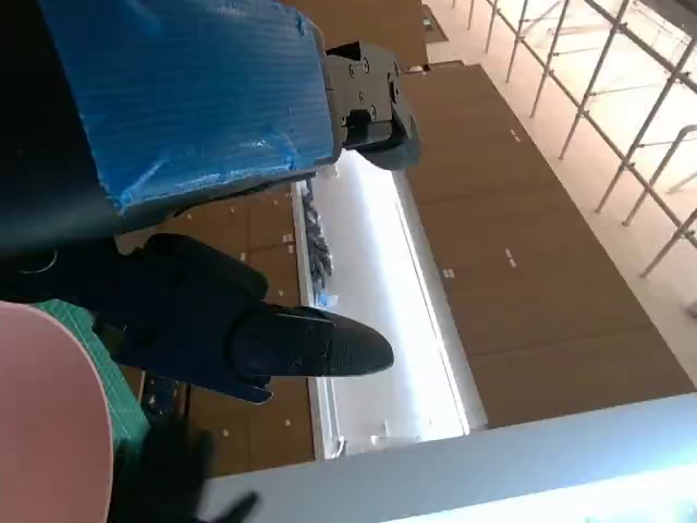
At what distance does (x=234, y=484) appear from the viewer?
94.6 centimetres

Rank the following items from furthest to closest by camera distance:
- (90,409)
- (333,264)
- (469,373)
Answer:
(333,264), (469,373), (90,409)

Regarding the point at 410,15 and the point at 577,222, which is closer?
the point at 577,222

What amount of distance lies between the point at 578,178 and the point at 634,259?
0.709 metres

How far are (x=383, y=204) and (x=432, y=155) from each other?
444mm

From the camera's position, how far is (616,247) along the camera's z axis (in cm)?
252.4

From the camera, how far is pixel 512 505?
912 mm

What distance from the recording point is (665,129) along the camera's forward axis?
2795 mm

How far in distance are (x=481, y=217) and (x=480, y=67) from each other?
1.583 meters

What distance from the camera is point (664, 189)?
8.726 ft

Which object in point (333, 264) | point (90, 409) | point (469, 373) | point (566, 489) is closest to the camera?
point (90, 409)

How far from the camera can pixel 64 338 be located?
10.89 inches

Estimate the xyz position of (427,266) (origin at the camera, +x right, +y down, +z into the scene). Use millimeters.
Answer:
(421, 11, 2244)

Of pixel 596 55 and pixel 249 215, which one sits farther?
pixel 596 55

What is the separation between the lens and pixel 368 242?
2.560m

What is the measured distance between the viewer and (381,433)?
75.55 inches

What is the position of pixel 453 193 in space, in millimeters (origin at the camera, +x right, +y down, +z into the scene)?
(622, -414, 2493)

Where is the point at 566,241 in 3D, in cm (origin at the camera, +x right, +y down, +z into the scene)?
(114.0, -11.9, 220.3)

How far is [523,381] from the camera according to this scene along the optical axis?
1.784 m

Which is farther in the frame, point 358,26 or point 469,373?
point 358,26

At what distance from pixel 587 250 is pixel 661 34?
1682 millimetres

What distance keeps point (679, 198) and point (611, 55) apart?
1.248 m

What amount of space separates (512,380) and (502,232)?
83.0 centimetres
